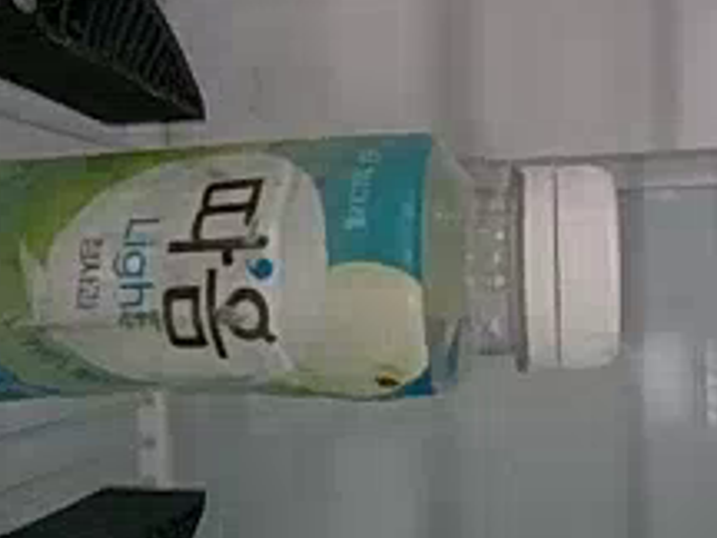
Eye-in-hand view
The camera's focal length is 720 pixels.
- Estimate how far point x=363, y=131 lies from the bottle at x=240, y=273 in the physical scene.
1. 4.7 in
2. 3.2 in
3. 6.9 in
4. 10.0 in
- 3.
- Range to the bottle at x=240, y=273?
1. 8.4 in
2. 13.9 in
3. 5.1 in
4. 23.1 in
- 3.
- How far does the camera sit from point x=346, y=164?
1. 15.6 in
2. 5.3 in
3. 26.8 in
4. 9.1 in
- 2.
